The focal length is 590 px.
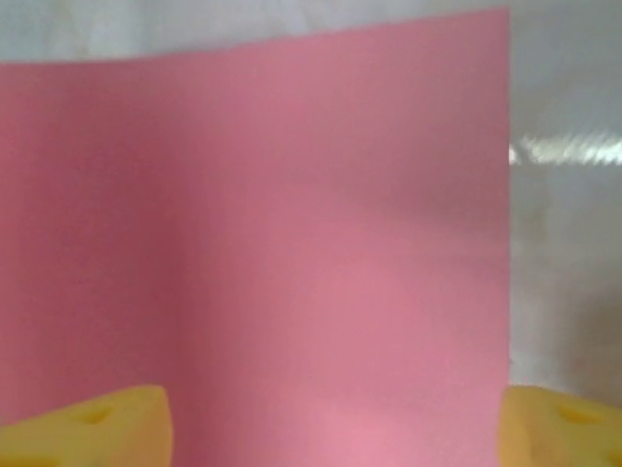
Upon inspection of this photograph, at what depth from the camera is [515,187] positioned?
0.10m

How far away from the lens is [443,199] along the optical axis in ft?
0.35

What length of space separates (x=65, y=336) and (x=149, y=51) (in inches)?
3.47

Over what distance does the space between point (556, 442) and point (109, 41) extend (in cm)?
16.3

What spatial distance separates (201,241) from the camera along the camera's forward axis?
0.523 ft

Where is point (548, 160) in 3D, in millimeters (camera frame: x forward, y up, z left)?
(93, 12, -38)

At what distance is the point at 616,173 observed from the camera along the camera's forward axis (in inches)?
3.40

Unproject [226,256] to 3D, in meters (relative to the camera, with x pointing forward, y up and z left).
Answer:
(0.154, -0.006, 0.021)

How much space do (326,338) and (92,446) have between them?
0.07 metres

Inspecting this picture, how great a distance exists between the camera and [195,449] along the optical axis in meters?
0.18

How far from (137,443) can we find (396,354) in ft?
0.19

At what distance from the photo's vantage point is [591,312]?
0.09m

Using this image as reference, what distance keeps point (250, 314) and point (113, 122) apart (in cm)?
7.0

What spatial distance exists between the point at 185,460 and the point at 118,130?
97 mm

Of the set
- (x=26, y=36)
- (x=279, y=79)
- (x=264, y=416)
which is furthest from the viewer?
(x=26, y=36)

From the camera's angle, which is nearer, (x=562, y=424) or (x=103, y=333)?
(x=562, y=424)

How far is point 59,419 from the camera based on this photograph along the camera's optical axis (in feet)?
0.27

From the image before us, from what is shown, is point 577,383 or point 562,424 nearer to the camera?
point 562,424

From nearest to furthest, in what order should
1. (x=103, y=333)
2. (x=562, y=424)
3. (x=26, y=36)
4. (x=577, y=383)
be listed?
(x=562, y=424), (x=577, y=383), (x=103, y=333), (x=26, y=36)

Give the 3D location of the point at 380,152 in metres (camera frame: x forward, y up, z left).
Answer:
(0.116, 0.016, -0.014)

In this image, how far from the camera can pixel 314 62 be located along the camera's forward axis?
123mm

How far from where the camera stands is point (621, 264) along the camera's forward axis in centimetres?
8.9

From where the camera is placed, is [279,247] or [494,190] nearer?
[494,190]
